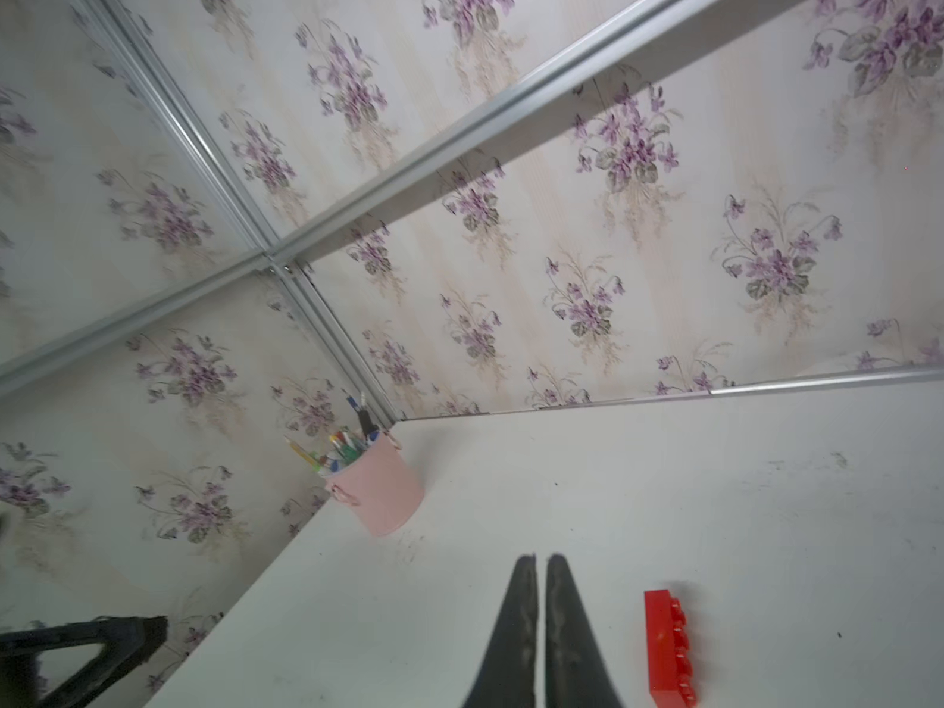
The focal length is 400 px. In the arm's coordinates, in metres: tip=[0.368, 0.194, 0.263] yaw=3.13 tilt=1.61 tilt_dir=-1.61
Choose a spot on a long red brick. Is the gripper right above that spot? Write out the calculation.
Long red brick: pixel (670, 648)
Going straight down, the gripper lands: below the image
Offset right in the image ≈ 0.000 m
Offset up in the image ≈ 0.110 m
Image right, in the arm's axes = (cos(yaw), sin(yaw)) = (cos(3.13), sin(3.13)) = (-1.000, 0.012)
Image up, in the arm's axes = (-sin(yaw), cos(yaw)) = (-0.012, -1.000)
Move = offset right * image right + offset up * image up = 0.000 * (-1.000, 0.012) + 0.110 * (-0.012, -1.000) = (-0.001, -0.110) m
Target = tip + move = (0.368, 0.194) + (-0.001, -0.110) = (0.367, 0.084) m
Length of the move = sqrt((-0.001)^2 + (-0.110)^2) = 0.110 m
Lined up (within 0.02 m)? 0.110 >= 0.02, so no
